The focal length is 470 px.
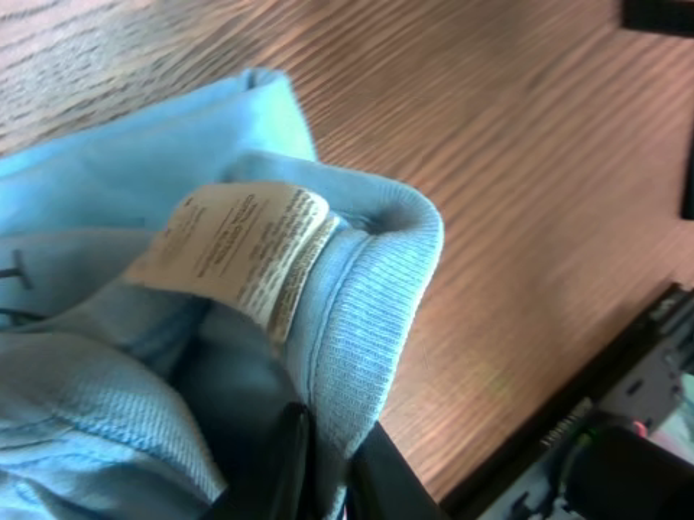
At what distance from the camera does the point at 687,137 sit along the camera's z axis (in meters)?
0.332

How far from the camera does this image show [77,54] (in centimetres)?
16.4

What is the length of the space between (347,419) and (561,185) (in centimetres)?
25.1

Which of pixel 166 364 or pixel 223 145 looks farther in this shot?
pixel 223 145

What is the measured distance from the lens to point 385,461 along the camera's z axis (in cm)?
6.9

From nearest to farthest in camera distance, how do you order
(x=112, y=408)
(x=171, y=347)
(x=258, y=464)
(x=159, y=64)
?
(x=258, y=464) < (x=112, y=408) < (x=171, y=347) < (x=159, y=64)

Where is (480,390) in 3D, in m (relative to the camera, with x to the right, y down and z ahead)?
(0.083, 0.082, 0.295)

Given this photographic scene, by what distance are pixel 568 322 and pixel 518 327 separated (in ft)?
0.151

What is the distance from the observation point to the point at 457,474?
0.994ft

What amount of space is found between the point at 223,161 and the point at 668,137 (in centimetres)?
30.4

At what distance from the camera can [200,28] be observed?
0.180m

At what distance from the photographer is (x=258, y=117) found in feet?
0.600

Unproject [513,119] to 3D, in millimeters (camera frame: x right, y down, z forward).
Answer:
(91, -77, 260)

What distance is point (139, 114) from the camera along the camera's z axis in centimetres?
17.3

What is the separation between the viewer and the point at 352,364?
0.087 meters

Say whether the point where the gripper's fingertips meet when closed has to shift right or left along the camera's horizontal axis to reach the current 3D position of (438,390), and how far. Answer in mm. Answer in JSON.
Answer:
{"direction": "right", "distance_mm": 58}

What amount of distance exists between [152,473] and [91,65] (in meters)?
0.142

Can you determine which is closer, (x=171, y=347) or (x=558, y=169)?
(x=171, y=347)

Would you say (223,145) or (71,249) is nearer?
(71,249)

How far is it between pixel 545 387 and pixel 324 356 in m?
0.280

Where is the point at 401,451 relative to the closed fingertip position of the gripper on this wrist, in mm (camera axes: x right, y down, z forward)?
(36, 79, 182)

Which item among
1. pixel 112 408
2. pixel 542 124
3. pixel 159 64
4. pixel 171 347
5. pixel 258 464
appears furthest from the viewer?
pixel 542 124

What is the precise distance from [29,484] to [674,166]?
0.403m

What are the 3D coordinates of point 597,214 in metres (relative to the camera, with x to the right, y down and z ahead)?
(0.162, -0.029, 0.308)

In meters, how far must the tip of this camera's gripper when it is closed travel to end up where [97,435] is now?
0.074

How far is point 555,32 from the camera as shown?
0.852 feet

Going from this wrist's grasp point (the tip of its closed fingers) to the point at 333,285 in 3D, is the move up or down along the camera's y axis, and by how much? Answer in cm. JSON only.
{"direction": "up", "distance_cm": 2.9}
